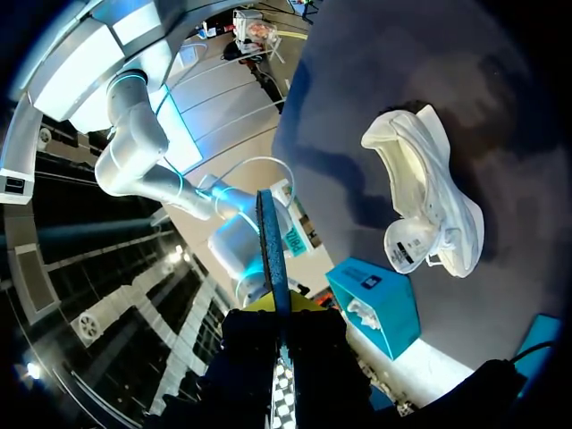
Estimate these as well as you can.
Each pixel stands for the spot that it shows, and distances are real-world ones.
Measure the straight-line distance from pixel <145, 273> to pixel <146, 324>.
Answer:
~154 cm
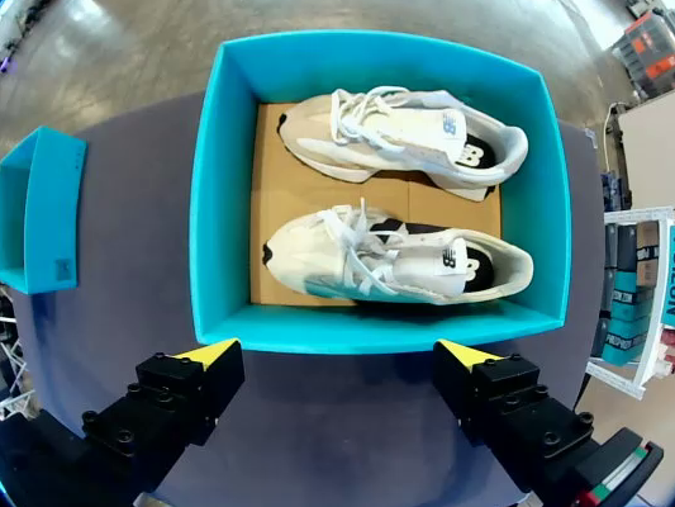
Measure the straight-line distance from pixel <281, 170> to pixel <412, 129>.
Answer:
~17 cm
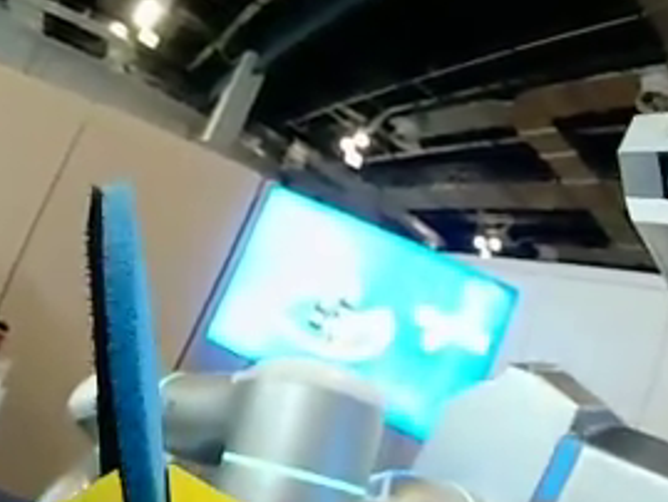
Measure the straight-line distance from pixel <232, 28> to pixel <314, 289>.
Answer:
~542 cm
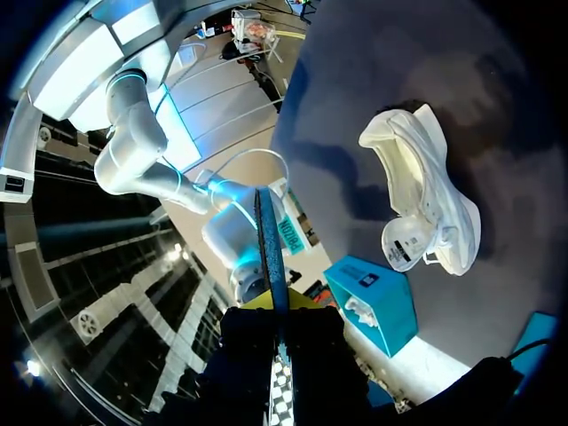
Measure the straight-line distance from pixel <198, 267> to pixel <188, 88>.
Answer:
~656 cm
